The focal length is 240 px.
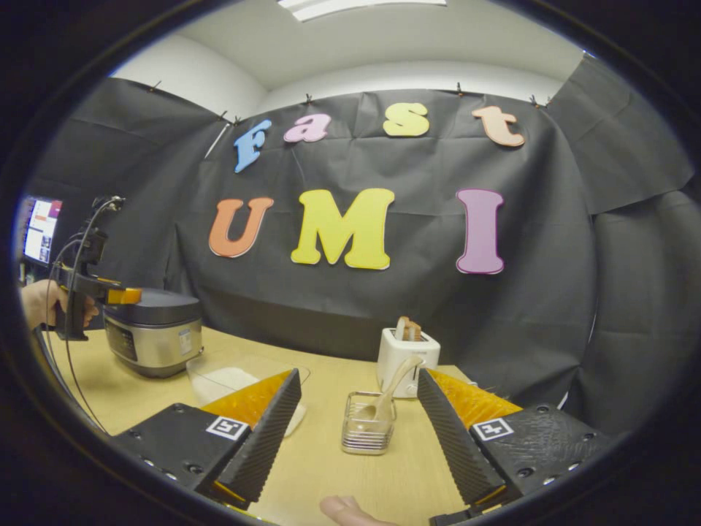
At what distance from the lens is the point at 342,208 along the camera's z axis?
2.705 feet

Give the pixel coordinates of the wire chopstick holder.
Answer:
[367, 422]

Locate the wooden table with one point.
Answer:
(377, 481)

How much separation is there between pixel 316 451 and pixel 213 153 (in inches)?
60.12

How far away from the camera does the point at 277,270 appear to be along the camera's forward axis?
0.848 m

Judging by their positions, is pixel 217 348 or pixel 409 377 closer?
pixel 409 377

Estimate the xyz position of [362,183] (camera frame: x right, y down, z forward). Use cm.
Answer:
(4.2, -32.5, 82.3)

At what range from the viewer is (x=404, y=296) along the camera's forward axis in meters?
0.716

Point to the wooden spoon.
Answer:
[391,386]

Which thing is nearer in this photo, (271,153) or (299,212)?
(299,212)

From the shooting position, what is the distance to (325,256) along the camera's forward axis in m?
0.814

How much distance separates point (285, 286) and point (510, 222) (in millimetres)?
801

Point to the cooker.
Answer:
(153, 329)

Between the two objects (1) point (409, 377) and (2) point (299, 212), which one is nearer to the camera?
(1) point (409, 377)

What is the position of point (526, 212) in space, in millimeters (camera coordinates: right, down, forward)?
(577, -207, 627)

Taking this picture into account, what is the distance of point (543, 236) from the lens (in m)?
0.590

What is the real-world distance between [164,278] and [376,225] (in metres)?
1.066

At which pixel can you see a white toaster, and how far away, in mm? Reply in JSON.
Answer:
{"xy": [391, 356], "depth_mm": 496}

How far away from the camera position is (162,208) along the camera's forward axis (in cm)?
94.5

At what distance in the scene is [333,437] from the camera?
0.305 m

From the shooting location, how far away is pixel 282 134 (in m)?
0.994

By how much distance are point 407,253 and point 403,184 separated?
0.278 metres
